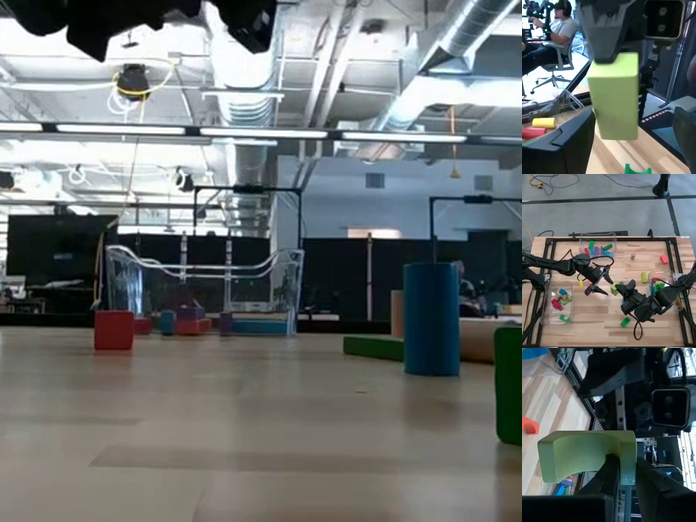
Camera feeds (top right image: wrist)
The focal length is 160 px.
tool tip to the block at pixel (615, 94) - 2.3 cm
